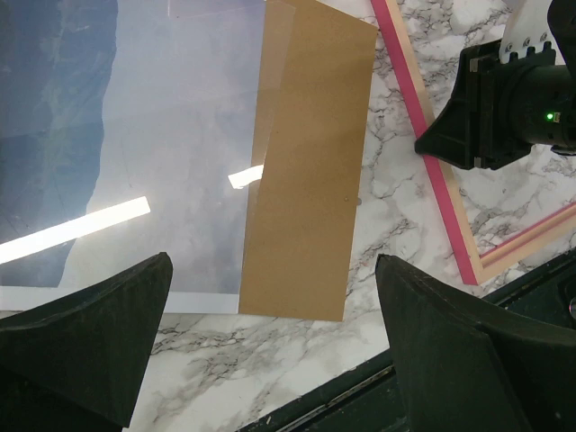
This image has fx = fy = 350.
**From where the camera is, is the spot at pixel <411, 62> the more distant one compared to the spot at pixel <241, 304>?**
yep

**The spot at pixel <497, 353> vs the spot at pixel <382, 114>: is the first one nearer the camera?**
yep

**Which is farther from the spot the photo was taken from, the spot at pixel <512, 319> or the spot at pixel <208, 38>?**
the spot at pixel <208, 38>

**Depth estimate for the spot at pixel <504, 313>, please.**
8.6 centimetres

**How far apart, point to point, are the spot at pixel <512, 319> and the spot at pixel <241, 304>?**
24.2 centimetres

